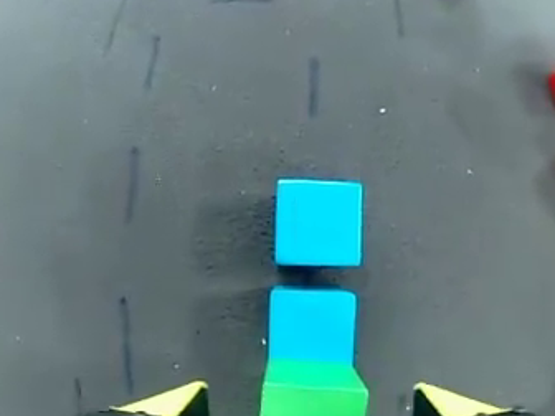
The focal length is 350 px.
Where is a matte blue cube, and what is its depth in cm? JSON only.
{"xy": [317, 212], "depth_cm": 12.1}
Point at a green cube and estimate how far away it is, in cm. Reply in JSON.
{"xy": [314, 401], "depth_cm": 9.2}
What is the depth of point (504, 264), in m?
0.16
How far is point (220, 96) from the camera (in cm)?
14.8
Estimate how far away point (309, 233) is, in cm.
12.1
